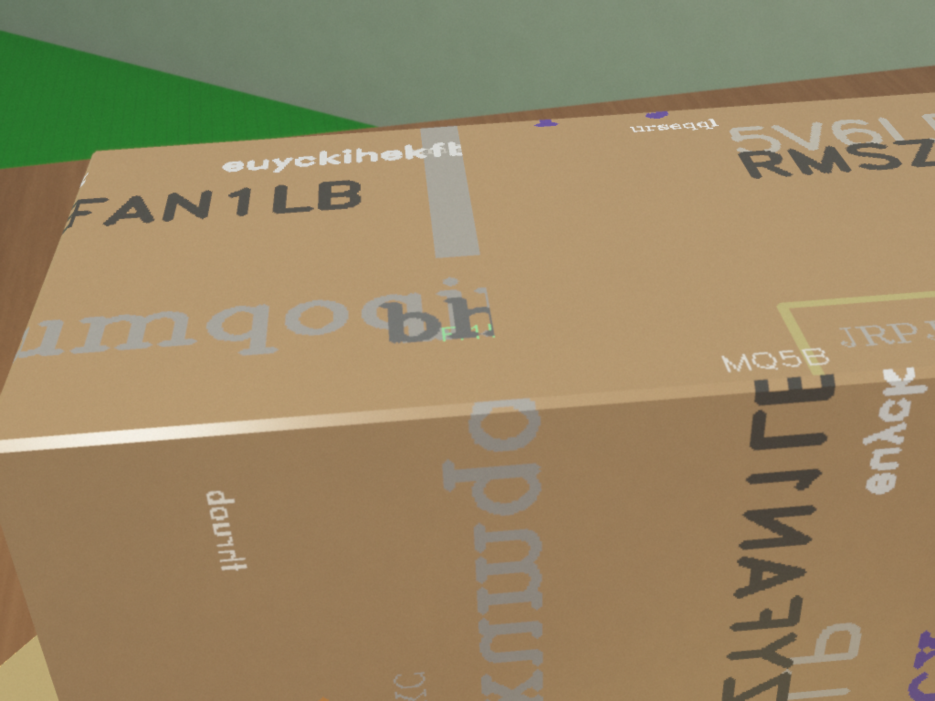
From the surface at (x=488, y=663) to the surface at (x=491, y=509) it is 2.2 centimetres.
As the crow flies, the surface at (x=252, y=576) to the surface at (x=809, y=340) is 5.9 centimetres.
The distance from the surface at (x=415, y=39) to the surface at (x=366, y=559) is 237.9 centimetres.
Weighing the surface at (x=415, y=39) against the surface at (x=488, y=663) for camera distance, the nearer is the surface at (x=488, y=663).
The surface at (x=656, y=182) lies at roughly 15.2 centimetres from the camera.
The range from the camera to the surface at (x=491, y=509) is 12.3 centimetres.
